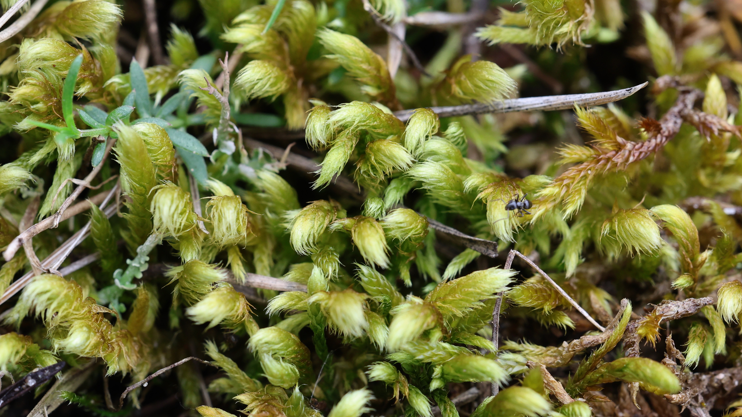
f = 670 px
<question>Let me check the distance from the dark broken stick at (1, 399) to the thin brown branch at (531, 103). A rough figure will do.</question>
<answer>7 cm</answer>
